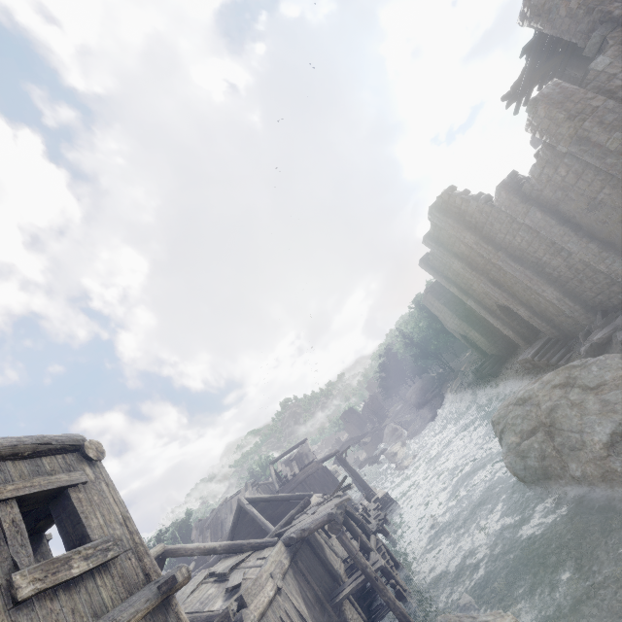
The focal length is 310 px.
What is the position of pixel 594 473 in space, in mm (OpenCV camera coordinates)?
(9330, 5361, 10242)

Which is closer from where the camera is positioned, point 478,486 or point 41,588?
point 41,588

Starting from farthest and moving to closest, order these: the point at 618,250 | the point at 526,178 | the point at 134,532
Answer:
1. the point at 526,178
2. the point at 618,250
3. the point at 134,532

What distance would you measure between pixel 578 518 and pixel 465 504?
830cm

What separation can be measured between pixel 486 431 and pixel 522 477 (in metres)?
12.3

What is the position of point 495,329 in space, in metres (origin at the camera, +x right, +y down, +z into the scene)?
(19.15, 1.97, 32.34)

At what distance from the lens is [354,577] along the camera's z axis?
42.7ft

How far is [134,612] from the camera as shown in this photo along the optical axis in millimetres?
4070

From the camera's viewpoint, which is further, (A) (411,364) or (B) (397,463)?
(A) (411,364)

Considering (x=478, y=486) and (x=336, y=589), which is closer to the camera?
(x=336, y=589)

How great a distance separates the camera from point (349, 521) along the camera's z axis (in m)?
15.0

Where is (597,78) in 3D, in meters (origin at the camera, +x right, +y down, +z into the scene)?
(10.75, -8.74, 11.68)

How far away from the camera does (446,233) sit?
2422 cm

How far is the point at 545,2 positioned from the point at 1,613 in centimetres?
2334

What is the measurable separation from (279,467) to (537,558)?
26.5 metres

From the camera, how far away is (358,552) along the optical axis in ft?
41.7

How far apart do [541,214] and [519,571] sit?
15246 mm

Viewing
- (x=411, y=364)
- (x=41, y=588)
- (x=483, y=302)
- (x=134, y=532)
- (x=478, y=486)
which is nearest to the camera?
(x=41, y=588)

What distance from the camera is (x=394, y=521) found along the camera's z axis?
24375 mm

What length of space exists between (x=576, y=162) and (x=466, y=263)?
41.1 ft

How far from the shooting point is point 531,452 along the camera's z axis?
42.2 feet

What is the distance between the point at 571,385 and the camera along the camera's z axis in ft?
38.1

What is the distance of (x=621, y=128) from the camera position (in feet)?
34.9
